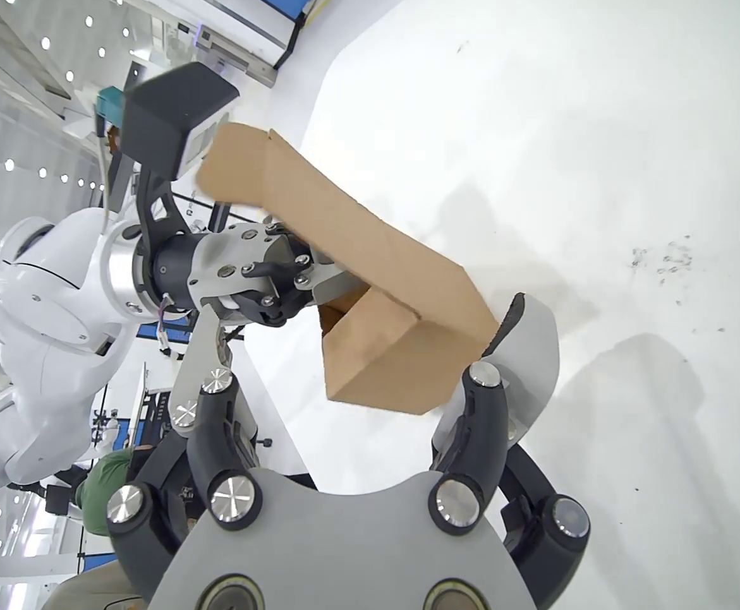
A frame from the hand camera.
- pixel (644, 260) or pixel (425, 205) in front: pixel (644, 260)
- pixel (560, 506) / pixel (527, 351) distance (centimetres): 3.7
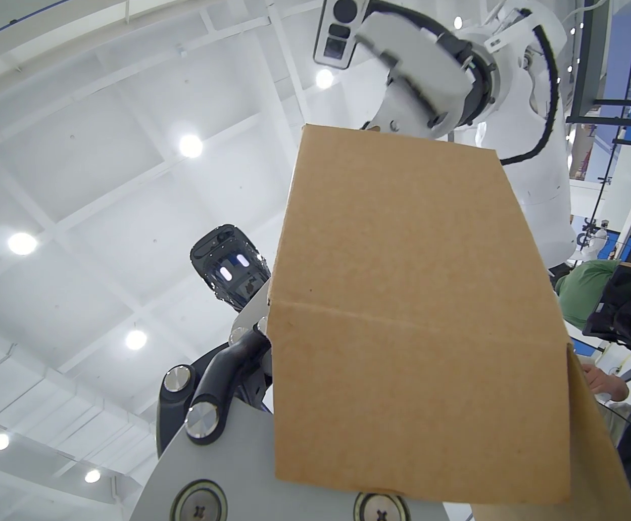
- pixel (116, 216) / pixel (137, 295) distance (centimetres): 129.5
